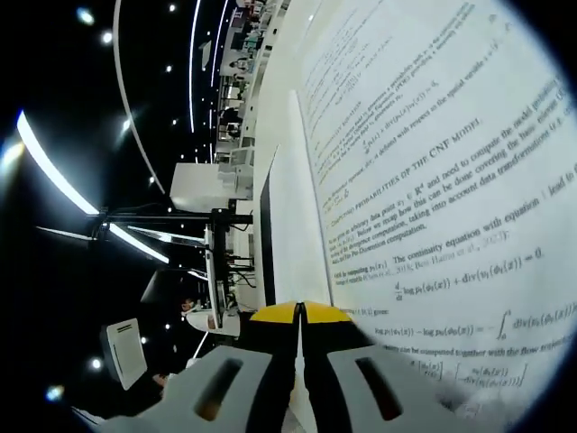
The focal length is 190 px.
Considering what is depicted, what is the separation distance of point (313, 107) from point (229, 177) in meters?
3.871

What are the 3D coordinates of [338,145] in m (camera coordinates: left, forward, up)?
(-0.023, 0.097, 0.041)

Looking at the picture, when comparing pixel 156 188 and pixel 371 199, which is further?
pixel 156 188

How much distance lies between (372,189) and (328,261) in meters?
0.051

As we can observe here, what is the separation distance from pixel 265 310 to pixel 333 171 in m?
0.085

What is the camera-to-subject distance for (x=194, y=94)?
395.6 centimetres

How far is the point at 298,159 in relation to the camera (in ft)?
0.548

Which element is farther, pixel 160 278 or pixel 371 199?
pixel 160 278

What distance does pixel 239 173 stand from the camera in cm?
345.1

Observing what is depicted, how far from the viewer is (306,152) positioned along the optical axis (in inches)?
5.70

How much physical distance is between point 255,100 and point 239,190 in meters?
2.327

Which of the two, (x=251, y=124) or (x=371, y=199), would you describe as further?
(x=251, y=124)

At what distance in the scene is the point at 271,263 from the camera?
293 mm

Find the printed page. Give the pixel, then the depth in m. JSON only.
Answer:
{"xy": [433, 180], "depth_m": 0.045}

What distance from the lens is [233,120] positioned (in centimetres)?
400.0

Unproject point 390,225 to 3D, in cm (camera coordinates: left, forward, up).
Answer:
(-3.4, 6.3, -0.2)

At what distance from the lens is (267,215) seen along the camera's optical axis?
341mm

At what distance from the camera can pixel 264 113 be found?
488mm
